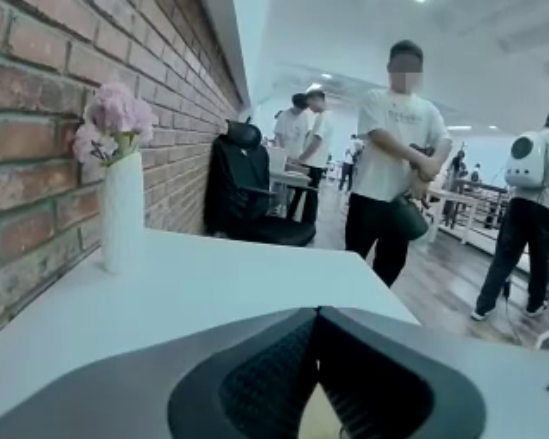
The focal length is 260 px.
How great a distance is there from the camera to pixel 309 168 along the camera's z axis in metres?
2.686

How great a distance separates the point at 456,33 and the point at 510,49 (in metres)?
0.983

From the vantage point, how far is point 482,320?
4.910 feet

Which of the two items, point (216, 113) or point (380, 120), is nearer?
point (380, 120)

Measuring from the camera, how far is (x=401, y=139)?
1.063 m

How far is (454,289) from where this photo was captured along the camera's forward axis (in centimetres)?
194.1

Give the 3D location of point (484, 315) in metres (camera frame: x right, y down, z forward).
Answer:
(1.490, 0.754, 1.496)

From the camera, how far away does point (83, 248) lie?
43.0 cm

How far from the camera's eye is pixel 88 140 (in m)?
0.329

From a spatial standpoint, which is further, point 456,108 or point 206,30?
point 456,108

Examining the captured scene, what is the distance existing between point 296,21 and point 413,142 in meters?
2.694

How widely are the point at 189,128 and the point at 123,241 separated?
74.2 centimetres

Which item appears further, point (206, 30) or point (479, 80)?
point (479, 80)

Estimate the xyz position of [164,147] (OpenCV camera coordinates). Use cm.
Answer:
(-35.1, -21.9, 78.9)

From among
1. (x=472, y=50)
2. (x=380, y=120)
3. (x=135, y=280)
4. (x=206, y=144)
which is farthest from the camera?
(x=472, y=50)

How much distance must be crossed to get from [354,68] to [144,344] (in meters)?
3.598

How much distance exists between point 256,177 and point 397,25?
9.890 ft

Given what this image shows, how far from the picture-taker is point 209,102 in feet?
4.261

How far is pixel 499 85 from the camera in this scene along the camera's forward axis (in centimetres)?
286.5

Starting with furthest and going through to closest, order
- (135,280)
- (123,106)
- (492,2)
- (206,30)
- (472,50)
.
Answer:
(472,50) > (492,2) > (206,30) > (135,280) > (123,106)

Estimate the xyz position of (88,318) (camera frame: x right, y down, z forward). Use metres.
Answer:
(-0.246, 0.134, 0.310)

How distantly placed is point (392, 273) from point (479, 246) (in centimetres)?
287.5

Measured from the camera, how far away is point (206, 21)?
2.739 ft
